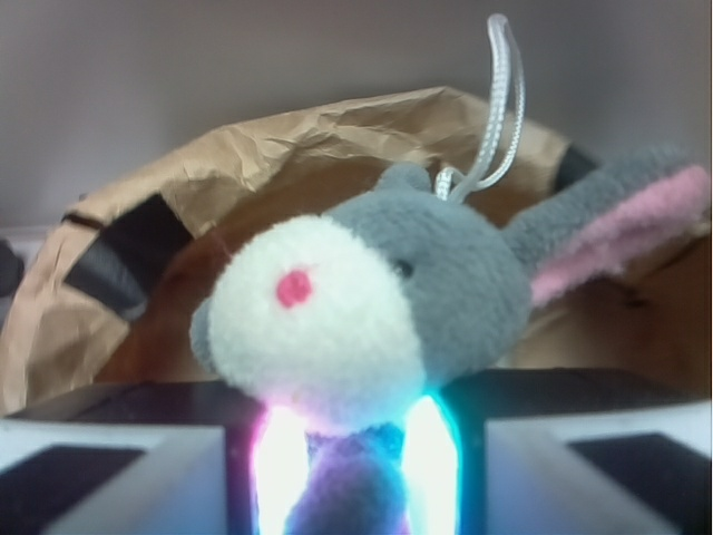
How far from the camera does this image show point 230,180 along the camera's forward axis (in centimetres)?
12.6

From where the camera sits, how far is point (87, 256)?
0.358ft

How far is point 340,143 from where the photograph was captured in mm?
132

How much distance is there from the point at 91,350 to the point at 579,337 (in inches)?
8.60

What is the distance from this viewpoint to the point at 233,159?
0.416ft

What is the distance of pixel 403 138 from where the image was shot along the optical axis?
136mm

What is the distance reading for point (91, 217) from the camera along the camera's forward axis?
0.11 m

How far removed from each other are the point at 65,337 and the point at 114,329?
1.4cm

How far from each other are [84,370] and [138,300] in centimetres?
2.7

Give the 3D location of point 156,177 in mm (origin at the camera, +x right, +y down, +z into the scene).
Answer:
(-61, -32, 121)

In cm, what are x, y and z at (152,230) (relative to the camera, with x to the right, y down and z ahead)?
(-6.1, -1.4, 11.9)

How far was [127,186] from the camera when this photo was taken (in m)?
0.12

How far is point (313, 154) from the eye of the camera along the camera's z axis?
132 mm

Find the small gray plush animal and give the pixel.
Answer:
(401, 302)
